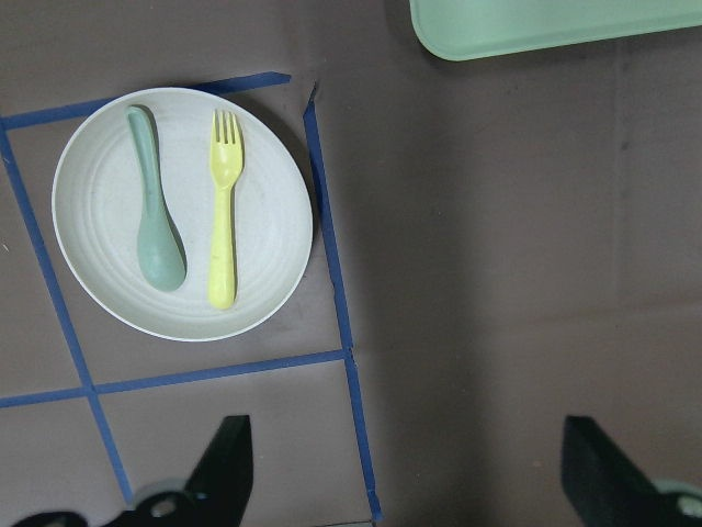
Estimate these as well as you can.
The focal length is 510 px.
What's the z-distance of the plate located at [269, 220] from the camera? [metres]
approximately 0.426 m
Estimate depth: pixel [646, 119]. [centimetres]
approximately 40.8 cm
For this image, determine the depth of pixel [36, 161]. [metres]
approximately 0.413 m
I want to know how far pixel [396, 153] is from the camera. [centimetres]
approximately 41.3 cm
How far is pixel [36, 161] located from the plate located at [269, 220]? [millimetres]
approximately 192 mm
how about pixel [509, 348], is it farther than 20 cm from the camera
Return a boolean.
true
